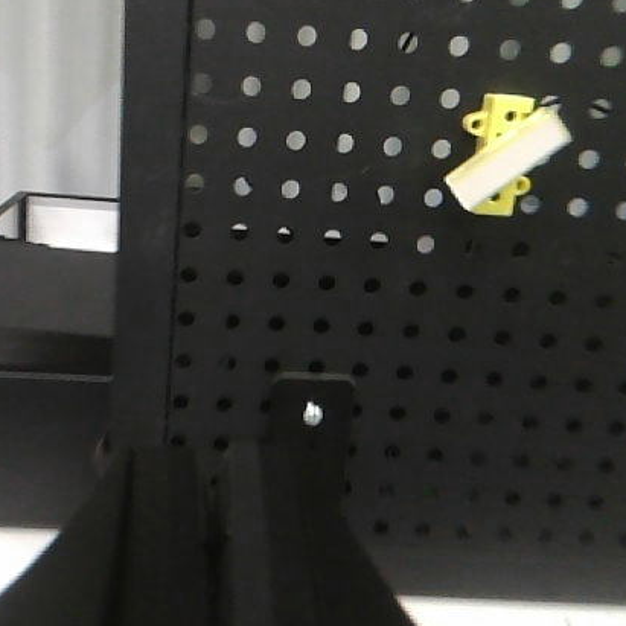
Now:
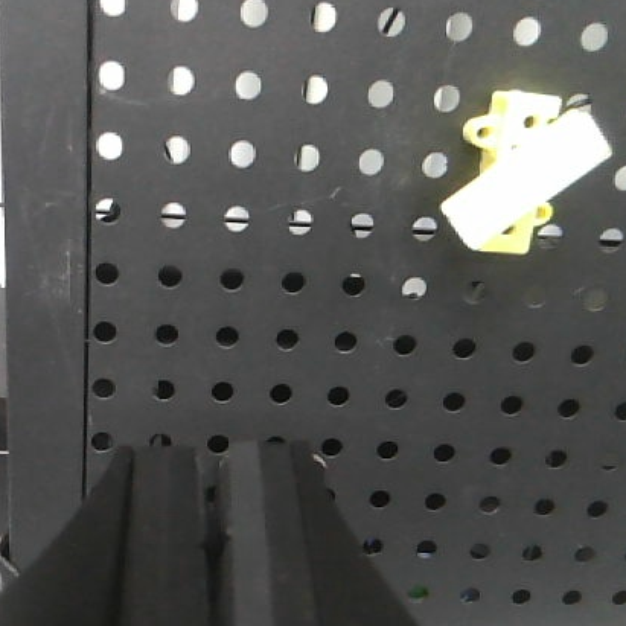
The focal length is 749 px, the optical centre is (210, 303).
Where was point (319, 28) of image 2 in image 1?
[354, 47]
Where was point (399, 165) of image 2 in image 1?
[414, 149]
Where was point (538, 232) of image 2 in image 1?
[520, 201]
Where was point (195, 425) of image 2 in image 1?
[255, 350]
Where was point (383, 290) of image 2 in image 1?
[401, 245]
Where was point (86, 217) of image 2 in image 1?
[178, 187]
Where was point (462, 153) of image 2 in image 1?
[461, 139]
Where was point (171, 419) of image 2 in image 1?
[236, 345]
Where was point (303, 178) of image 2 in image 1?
[341, 159]
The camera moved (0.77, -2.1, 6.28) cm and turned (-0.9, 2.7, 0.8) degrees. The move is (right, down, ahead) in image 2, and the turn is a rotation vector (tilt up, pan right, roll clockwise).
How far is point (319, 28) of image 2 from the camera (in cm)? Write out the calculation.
Same point in image 1: (354, 47)
Lens distortion: small
Without the rotation = (354, 47) rotated by (0.9, -2.7, -0.8) degrees = (315, 34)
Disparity in y = 34 - 28 = 6 px, too small to triangulate
Depth ~ 17.3 cm
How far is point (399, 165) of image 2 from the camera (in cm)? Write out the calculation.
Same point in image 1: (414, 149)
Lens distortion: small
Without the rotation = (414, 149) rotated by (0.9, -2.7, -0.8) degrees = (375, 136)
Disparity in y = 136 - 165 = -29 px
Pixels from centre = 136 - 303 = -167 px
Depth = (focal length * move down - pixels from centre * move ahead) / disparity = (749 * (-2.1) - (-167) * 6.28) / (-29) = (-1572.9 - (-1048.76)) / (-29) = -524.14 / (-29) = 18.1 cm
